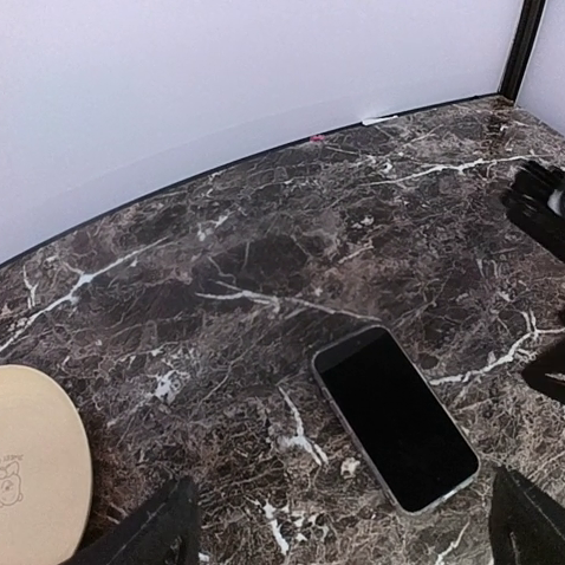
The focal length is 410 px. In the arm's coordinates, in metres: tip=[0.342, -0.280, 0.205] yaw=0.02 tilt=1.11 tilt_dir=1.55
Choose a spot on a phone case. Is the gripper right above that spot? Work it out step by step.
Phone case: at (318, 378)
Spot straight below the gripper: (327, 541)
Offset right in the picture ≈ -0.008 m
Offset up in the picture ≈ 0.123 m
Picture right, in the arm's axes = (cos(yaw), sin(yaw)) = (cos(0.02), sin(0.02)) = (1.000, 0.020)
Picture up, in the arm's axes = (-sin(yaw), cos(yaw)) = (-0.020, 1.000)
Move = offset right · picture right + offset up · picture up = -0.008 · (1.000, 0.020) + 0.123 · (-0.020, 1.000) = (-0.010, 0.123) m
New position = tip + move = (0.342, -0.280) + (-0.010, 0.123) = (0.332, -0.157) m
Distance to move = √((-0.010)² + 0.123²) = 0.123 m
Lined up (within 0.02 m)? 0.123 ≥ 0.02, so no
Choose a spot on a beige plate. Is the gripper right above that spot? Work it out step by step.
Beige plate: at (30, 460)
Spot straight below the gripper: (327, 541)
Offset right in the picture ≈ -0.245 m
Offset up in the picture ≈ 0.030 m
Picture right, in the arm's axes = (cos(yaw), sin(yaw)) = (cos(0.02), sin(0.02)) = (1.000, 0.020)
Picture up, in the arm's axes = (-sin(yaw), cos(yaw)) = (-0.020, 1.000)
Move = offset right · picture right + offset up · picture up = -0.245 · (1.000, 0.020) + 0.030 · (-0.020, 1.000) = (-0.246, 0.025) m
New position = tip + move = (0.342, -0.280) + (-0.246, 0.025) = (0.096, -0.255) m
Distance to move = √((-0.246)² + 0.025²) = 0.247 m
Lined up (within 0.02 m)? 0.247 ≥ 0.02, so no
